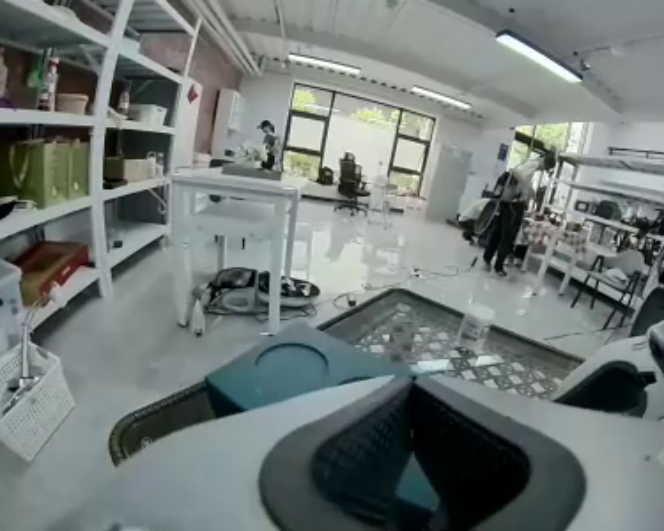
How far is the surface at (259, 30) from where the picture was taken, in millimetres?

3127 millimetres

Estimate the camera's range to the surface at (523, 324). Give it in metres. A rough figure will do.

1.73 metres

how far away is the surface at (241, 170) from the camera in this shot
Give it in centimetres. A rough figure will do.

143 centimetres

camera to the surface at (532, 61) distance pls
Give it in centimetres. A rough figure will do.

214 centimetres

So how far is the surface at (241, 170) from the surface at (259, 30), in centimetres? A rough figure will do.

335 centimetres

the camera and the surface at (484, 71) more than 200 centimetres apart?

yes

